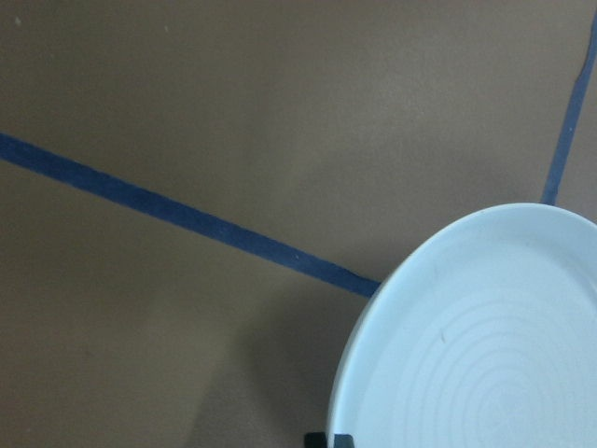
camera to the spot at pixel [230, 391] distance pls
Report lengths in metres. Close to 0.20 m.
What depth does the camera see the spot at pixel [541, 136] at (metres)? The spot at pixel [541, 136] sits about 0.25 m away.
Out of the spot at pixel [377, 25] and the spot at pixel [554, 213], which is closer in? The spot at pixel [554, 213] sits closer.
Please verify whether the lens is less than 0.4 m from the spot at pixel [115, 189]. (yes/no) Yes.
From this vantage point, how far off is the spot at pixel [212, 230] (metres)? 0.19 m.
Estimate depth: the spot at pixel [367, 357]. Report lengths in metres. The camera is 0.18 m from the spot at pixel [367, 357].
